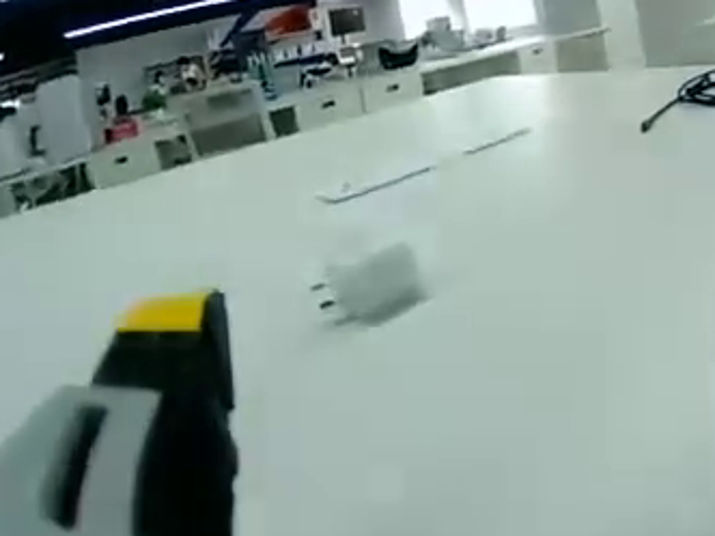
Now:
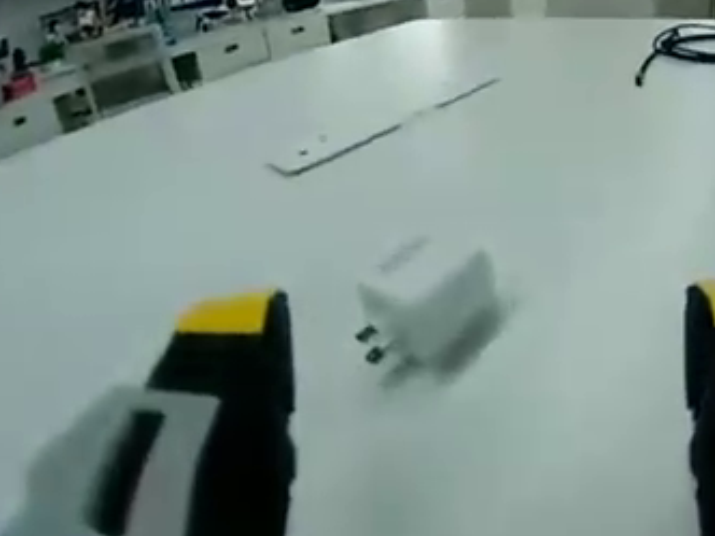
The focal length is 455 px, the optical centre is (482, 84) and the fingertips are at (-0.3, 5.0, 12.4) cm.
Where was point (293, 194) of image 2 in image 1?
[329, 221]
